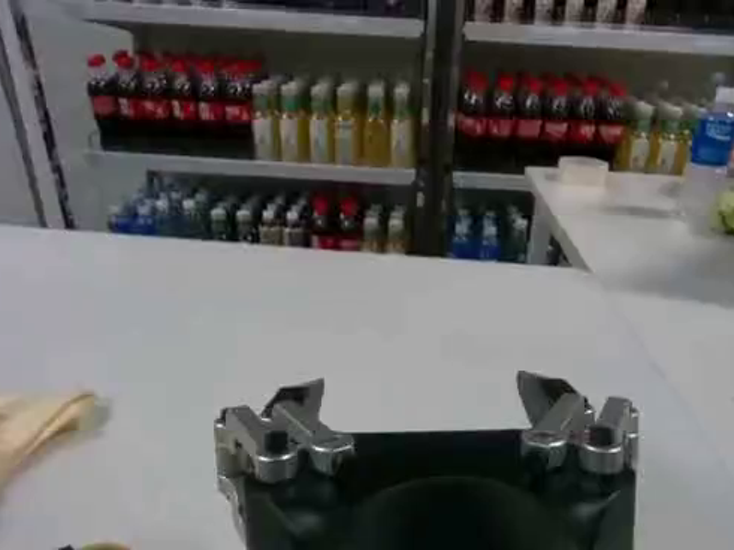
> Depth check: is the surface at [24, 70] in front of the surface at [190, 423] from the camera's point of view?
No.
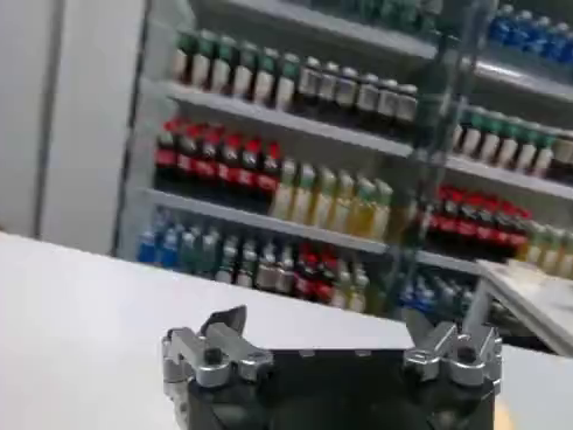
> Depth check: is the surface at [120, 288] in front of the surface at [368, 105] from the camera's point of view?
Yes.
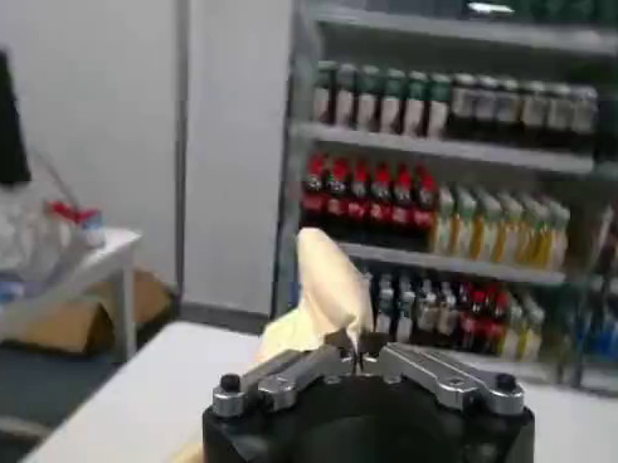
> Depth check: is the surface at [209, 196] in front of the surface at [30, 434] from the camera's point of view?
No.
